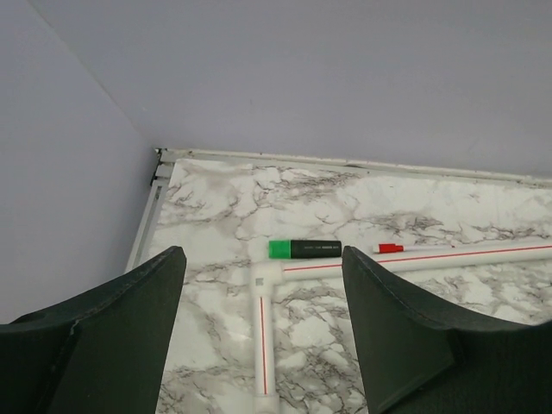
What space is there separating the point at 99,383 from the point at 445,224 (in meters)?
0.501

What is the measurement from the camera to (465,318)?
0.230 feet

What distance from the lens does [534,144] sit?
17.44 inches

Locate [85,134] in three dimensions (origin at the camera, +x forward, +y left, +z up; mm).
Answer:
(452, 260, 103)

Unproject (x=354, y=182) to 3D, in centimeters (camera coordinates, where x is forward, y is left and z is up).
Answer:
(53.2, -11.8, 4.5)

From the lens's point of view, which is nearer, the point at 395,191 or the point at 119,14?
the point at 119,14

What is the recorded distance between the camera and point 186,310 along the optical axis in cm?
48.6

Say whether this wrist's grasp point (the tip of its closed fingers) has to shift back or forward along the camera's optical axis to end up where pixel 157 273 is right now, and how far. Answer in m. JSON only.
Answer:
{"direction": "back", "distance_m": 0.034}

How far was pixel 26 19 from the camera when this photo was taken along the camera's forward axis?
357 millimetres

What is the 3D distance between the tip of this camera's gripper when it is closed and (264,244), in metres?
0.363

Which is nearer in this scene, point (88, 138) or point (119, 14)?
point (119, 14)

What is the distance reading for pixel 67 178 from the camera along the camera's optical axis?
0.428m

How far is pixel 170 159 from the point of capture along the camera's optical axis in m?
0.601

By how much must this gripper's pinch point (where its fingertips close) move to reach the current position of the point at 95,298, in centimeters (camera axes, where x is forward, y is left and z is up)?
(-6.1, 4.2, -0.4)

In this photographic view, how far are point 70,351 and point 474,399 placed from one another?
76mm

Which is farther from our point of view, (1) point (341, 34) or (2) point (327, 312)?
(2) point (327, 312)

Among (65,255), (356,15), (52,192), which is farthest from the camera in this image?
(65,255)

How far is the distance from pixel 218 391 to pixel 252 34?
1.425 ft

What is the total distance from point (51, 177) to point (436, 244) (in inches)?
20.19

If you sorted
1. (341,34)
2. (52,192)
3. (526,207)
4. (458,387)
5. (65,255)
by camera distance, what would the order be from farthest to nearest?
(526,207) > (65,255) > (52,192) > (341,34) > (458,387)

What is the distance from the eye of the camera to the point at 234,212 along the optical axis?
1.758ft

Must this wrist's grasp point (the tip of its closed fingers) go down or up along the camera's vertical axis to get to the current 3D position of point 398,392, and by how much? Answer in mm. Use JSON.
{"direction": "down", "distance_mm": 25}

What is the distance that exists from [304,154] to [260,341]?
0.297 metres

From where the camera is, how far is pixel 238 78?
1.382 ft

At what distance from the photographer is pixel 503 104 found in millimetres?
389

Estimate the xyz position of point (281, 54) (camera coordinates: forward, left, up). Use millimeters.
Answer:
(374, -3, 174)

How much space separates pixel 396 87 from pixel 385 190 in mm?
173
